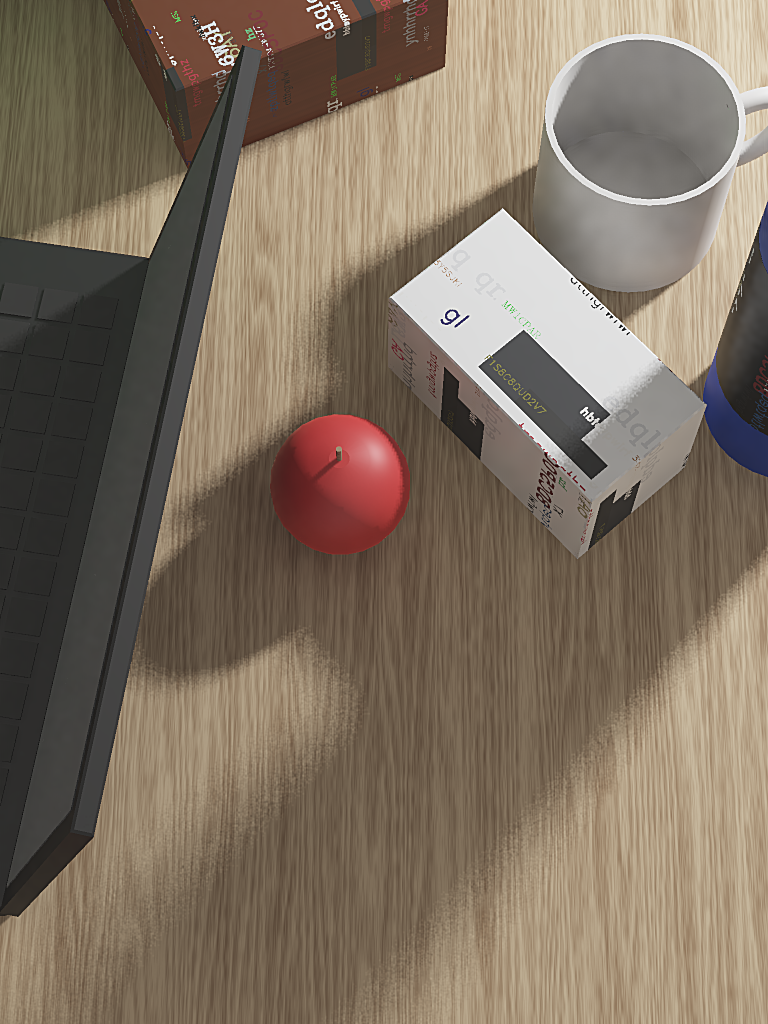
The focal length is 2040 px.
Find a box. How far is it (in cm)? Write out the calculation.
Pixel: (541, 382)
Opposite edges: (429, 266), (653, 493)
Size in pixels = √((653 - 429)² + (493 - 266)²) = 319 px
Physical size ≈ 14.3 cm
Depth = focal length × physical size / size in pixels = 2040 × 14.3 / 319 = 91.4 cm
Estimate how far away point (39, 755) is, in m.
0.848
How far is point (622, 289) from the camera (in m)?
0.967
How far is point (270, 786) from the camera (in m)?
0.879
